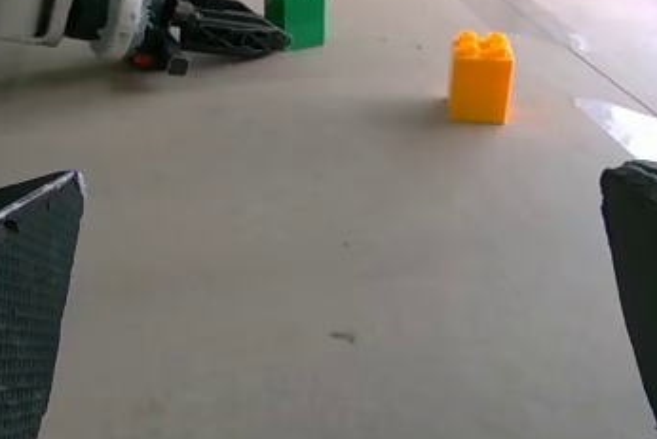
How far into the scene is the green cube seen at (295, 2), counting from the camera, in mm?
487 mm, roughly.

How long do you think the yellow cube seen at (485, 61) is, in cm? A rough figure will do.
Roughly 5 cm at its longest.

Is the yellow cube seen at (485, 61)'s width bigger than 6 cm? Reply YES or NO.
NO

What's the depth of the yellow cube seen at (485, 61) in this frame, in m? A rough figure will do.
The depth is 0.39 m.

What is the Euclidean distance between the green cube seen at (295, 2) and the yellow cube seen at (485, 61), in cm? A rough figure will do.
My estimate is 14 cm.

